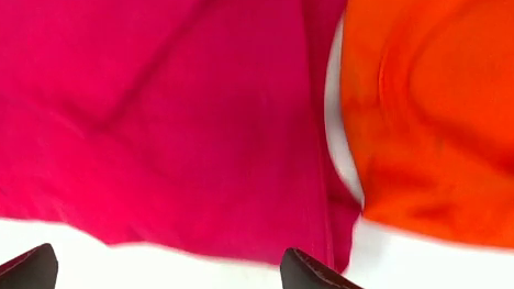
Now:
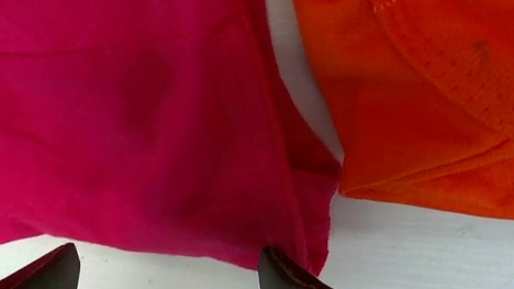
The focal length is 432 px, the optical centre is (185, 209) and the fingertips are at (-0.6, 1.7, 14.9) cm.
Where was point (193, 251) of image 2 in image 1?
[259, 260]
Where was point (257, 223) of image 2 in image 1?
[304, 241]
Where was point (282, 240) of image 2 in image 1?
[318, 252]
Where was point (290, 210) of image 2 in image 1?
[327, 233]
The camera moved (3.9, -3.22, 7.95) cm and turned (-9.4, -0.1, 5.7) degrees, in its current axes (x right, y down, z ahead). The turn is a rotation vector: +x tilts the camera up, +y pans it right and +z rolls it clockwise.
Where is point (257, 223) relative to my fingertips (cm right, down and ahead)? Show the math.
Match in image 1: (304, 241)
Lens distortion: small
Without the rotation = (304, 241) rotated by (9.4, 0.1, -5.7) degrees = (304, 158)
Shift in y = 158 − 223 = -65 px
Pixels from centre = 158 − 209 = -51 px
Depth = (focal length × move down − pixels from centre × move ahead) / shift = (432 × (-3.22) − (-51) × 7.95) / (-65) = (-1391.04 − (-405.45)) / (-65) = -985.59 / (-65) = 15.2 cm
Right of the camera = (x − centre x) × depth / focal length = (257 − 185) × 15.2 / 432 = 2.5 cm
Down from the camera = (y − centre y) × depth / focal length = (223 − 209) × 15.2 / 432 = 0.5 cm
From the fingertips = (right, down, depth) − fingertips = (2.5, 0.5, 15.2) − (-0.6, 1.7, 14.9) = (3.1, -1.2, 0.3) cm
Would the fingertips close on that exact spot? maybe
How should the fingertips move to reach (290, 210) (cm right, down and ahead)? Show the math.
Match in image 1: (327, 233)
Lens distortion: small
Without the rotation = (327, 233) rotated by (9.4, 0.1, -5.7) degrees = (327, 148)
Shift in y = 148 − 210 = -62 px
Pixels from centre = 148 − 209 = -61 px
Depth = (focal length × move down − pixels from centre × move ahead) / shift = (432 × (-3.22) − (-61) × 7.95) / (-62) = (-1391.04 − (-484.95)) / (-62) = -906.09 / (-62) = 14.6 cm
Right of the camera = (x − centre x) × depth / focal length = (290 − 185) × 14.6 / 432 = 3.5 cm
Down from the camera = (y − centre y) × depth / focal length = (210 − 209) × 14.6 / 432 = 0.0 cm
From the fingertips = (right, down, depth) − fingertips = (3.5, 0.0, 14.6) − (-0.6, 1.7, 14.9) = (4.1, -1.7, -0.3) cm
Would the fingertips close on that exact spot? maybe
